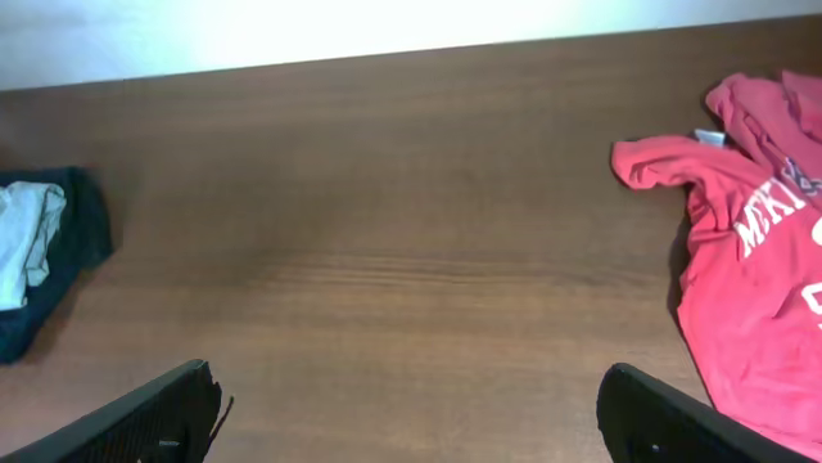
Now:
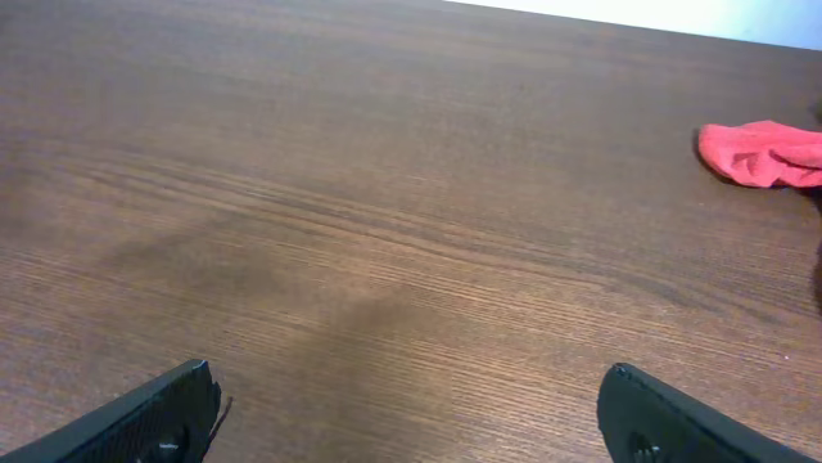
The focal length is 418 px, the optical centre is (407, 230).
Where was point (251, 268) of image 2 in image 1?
[360, 314]
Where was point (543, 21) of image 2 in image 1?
[500, 51]
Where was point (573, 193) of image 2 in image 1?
[530, 220]
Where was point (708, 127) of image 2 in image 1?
[618, 145]
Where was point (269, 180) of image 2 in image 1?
[349, 255]
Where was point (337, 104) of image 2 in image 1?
[371, 183]
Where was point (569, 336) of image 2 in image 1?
[531, 317]
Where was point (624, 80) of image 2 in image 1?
[564, 102]
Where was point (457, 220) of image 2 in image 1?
[463, 257]
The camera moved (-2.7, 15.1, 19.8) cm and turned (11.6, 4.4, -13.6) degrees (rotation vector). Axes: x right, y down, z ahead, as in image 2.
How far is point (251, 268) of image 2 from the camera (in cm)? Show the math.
In image 1: (360, 314)
Lens distortion: small
Corrected for the turn = (360, 314) rotated by (-11.6, -4.4, 13.6) degrees = (293, 389)
Shift in y = 389 - 268 = 121 px
Pixels from centre = 389 - 230 = 159 px
Depth = (focal length · move down - pixels from centre · move ahead) / shift = (418 · 15.1 - 159 · 19.8) / 121 = (6311.8 - 3148.2) / 121 = 3163.6 / 121 = 26.1 cm
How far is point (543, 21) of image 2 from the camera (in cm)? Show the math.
In image 1: (500, 51)
Lens distortion: small
Corrected for the turn = (500, 51) rotated by (-11.6, -4.4, 13.6) degrees = (490, 166)
Shift in y = 166 - 21 = 145 px
Pixels from centre = 166 - 230 = -64 px
Depth = (focal length · move down - pixels from centre · move ahead) / shift = (418 · 15.1 - (-64) · 19.8) / 145 = (6311.8 - (-1267.2)) / 145 = 7579 / 145 = 52.3 cm
